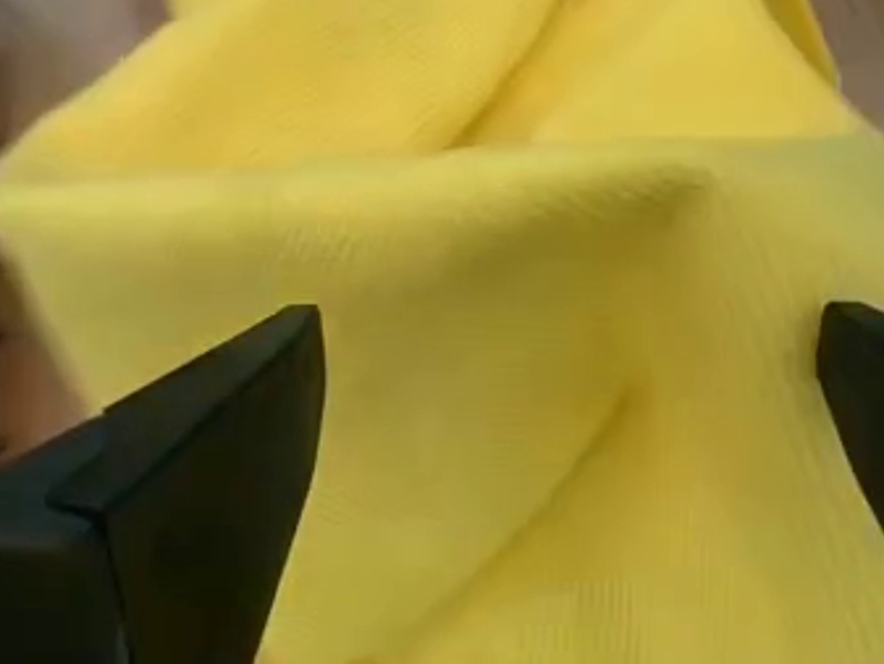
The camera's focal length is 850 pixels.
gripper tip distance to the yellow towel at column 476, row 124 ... 0.08 meters
